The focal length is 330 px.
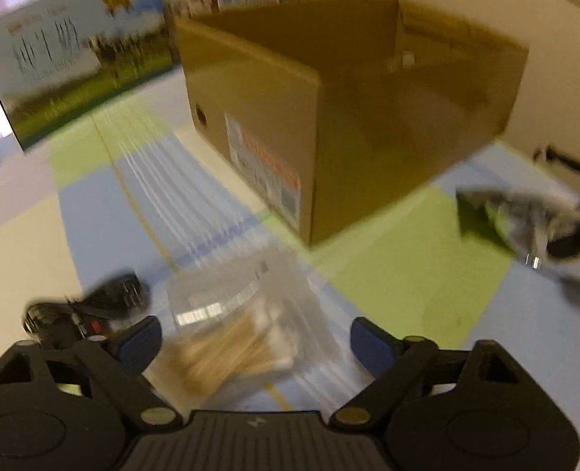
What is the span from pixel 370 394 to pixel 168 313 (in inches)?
6.65

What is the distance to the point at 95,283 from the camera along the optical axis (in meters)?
0.219

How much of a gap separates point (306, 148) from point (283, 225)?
0.089 meters

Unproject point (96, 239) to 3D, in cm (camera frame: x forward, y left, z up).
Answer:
(24.7, 16.2, -0.2)

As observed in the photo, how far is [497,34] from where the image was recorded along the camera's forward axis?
0.964 feet

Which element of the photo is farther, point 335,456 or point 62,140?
point 62,140

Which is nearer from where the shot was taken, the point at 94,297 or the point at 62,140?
the point at 94,297

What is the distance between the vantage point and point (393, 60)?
1.517 feet

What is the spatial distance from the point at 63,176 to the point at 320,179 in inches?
11.54

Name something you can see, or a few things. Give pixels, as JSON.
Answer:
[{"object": "blurred cotton-swab bag", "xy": [240, 340]}]

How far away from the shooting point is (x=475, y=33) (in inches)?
12.53

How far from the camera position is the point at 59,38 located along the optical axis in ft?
0.984

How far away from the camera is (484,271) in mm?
227

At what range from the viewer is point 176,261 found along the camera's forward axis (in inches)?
9.23

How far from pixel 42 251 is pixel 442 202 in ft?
1.190

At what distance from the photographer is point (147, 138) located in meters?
0.347

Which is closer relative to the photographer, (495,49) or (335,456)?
(335,456)

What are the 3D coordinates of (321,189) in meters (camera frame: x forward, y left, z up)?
(0.200, -0.019, 0.028)
